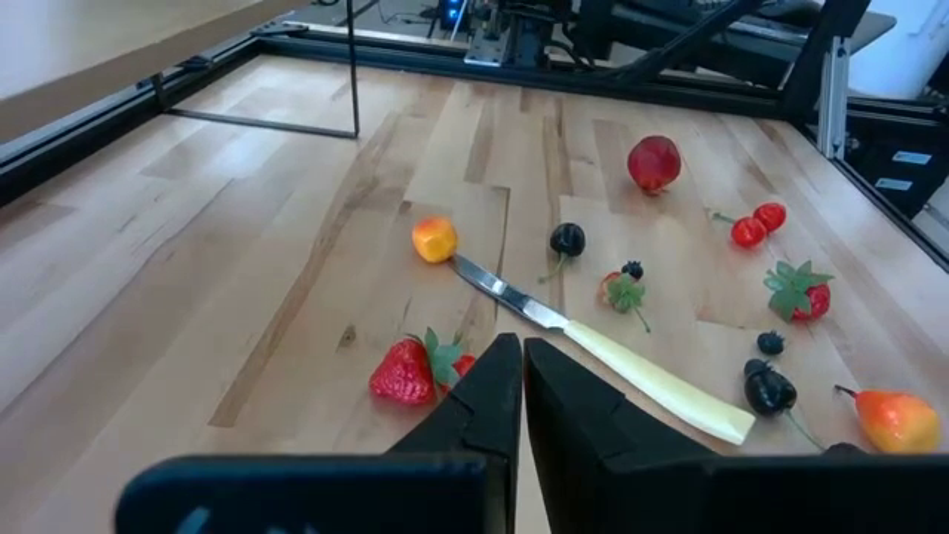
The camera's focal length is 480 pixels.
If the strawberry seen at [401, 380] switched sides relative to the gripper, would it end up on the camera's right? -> yes
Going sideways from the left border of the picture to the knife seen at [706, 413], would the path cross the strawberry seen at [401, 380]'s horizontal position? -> yes
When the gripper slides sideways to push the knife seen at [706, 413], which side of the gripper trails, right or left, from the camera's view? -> left
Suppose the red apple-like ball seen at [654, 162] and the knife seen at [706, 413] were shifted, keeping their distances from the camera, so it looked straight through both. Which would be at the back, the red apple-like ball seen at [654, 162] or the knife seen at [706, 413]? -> the red apple-like ball
